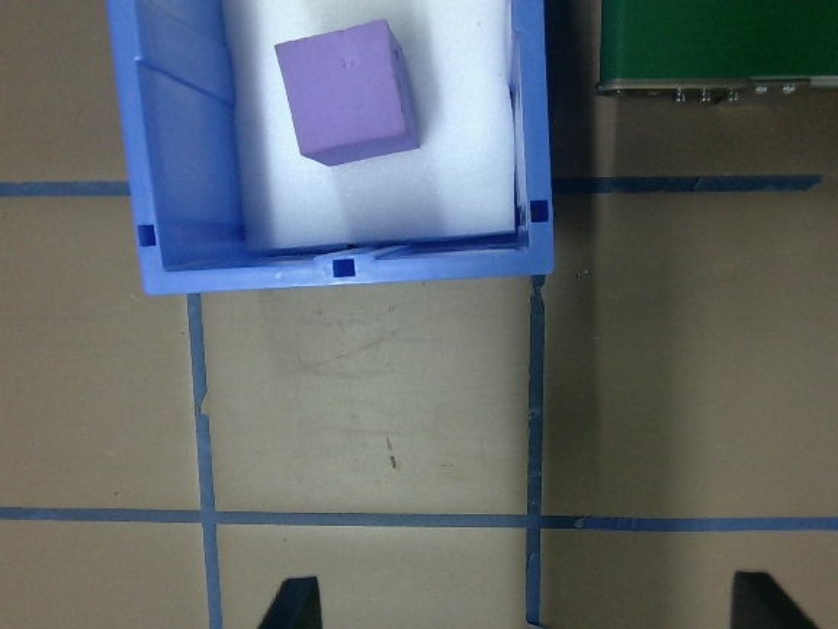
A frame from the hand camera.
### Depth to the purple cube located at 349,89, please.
0.364 m

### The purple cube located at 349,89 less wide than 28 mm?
Nope

